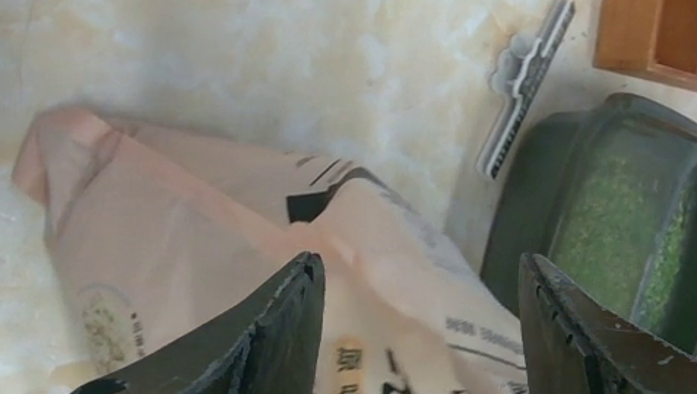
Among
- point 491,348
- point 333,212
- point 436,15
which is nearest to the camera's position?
point 491,348

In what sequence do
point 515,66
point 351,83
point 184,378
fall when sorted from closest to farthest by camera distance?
point 184,378 < point 351,83 < point 515,66

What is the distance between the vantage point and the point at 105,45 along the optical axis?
0.275 m

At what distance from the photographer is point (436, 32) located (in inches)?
15.07

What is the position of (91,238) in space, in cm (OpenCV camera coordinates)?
(-9.4, 1.5, 24.6)

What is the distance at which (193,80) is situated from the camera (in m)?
0.299

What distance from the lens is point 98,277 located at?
24.5 cm

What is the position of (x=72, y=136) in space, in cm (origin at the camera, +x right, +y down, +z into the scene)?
(-10.4, -2.3, 25.1)

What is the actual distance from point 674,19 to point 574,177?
236 millimetres

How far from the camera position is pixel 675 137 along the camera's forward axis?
377mm

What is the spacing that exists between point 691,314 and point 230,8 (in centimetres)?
53.6

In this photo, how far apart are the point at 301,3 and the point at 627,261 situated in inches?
9.47

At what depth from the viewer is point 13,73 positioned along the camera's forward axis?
0.257 m

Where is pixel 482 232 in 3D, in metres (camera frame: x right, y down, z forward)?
(0.097, 0.026, 0.446)

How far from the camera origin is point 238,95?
31.4cm

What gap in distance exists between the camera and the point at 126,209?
0.239 m

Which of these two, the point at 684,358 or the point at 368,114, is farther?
the point at 368,114

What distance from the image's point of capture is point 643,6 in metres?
0.455

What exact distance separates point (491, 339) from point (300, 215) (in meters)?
0.070

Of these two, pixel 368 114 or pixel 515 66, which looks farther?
pixel 515 66

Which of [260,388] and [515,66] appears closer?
[260,388]

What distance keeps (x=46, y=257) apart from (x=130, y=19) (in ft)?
0.347

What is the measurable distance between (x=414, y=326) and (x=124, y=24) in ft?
0.608
